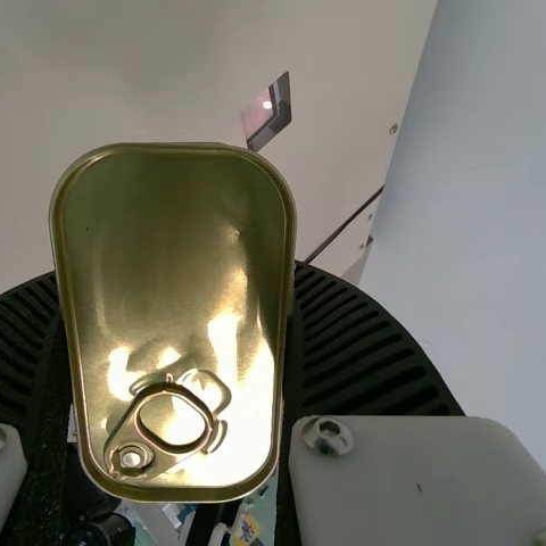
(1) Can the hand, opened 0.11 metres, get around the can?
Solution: Yep.
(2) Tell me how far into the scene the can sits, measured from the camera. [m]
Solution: 0.104 metres.
